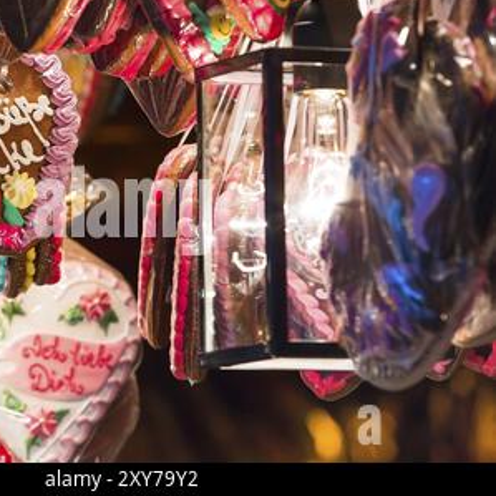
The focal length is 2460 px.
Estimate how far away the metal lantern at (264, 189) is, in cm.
252.3
